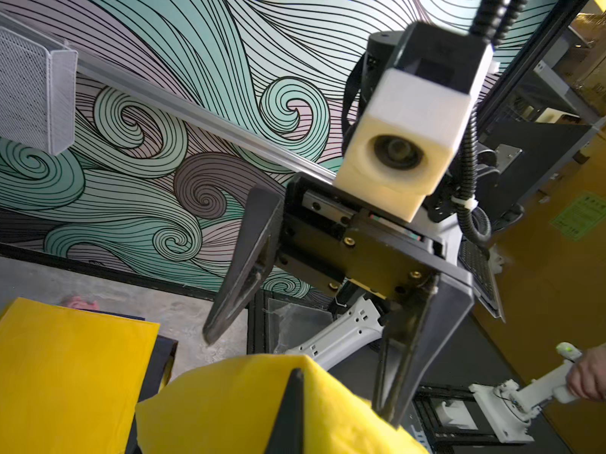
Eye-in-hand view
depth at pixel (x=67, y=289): 53.3 centimeters
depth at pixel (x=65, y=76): 39.1 centimeters
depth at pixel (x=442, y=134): 7.7 centimeters
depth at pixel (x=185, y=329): 58.7 centimeters
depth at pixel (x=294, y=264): 18.7 centimeters
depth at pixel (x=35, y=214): 56.2 centimeters
